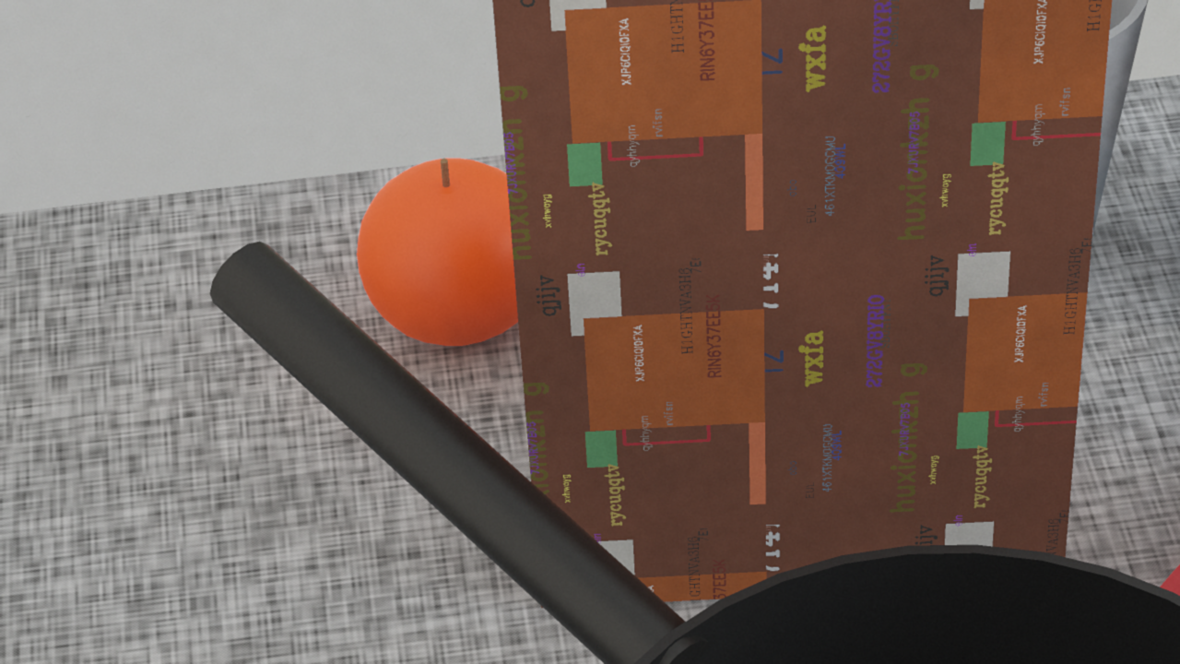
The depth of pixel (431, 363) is 1.051m.
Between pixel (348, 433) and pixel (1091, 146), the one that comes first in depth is pixel (1091, 146).
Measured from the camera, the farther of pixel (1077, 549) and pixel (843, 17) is pixel (1077, 549).
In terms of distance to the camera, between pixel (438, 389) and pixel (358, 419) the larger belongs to pixel (438, 389).
